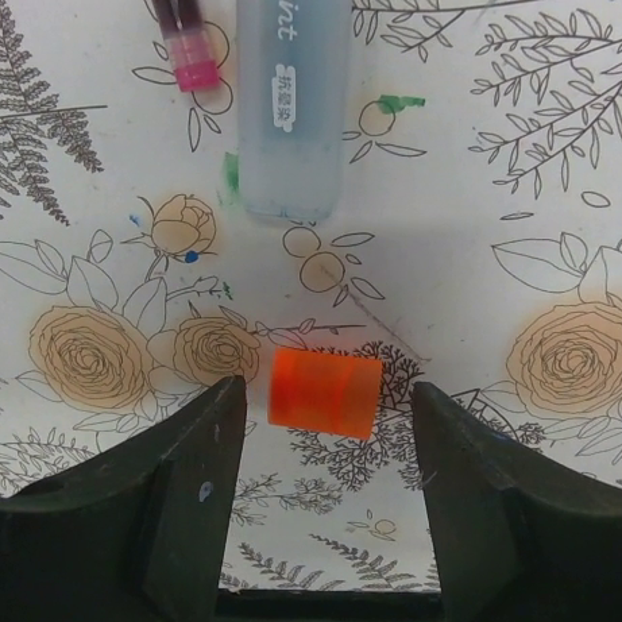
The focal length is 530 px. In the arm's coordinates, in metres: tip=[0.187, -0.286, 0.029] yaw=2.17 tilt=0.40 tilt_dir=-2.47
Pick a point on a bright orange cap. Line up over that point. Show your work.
Bright orange cap: at (323, 391)
Spot straight below the gripper: (327, 392)
Error right in the picture: about -0.001 m
Error up in the picture: about 0.002 m
Picture right, in the arm's axes = (cos(yaw), sin(yaw)) = (cos(2.17), sin(2.17)) = (-0.564, 0.826)
Picture up, in the arm's axes = (-sin(yaw), cos(yaw)) = (-0.826, -0.564)
Move = error right * picture right + error up * picture up = -0.001 * (-0.564, 0.826) + 0.002 * (-0.826, -0.564) = (-0.001, -0.002) m
Target = tip + move = (0.187, -0.286) + (-0.001, -0.002) = (0.186, -0.288) m
Length of the move = sqrt((-0.001)^2 + (-0.002)^2) = 0.002 m
Lined up already (within 0.02 m)? 0.002 < 0.02, so yes
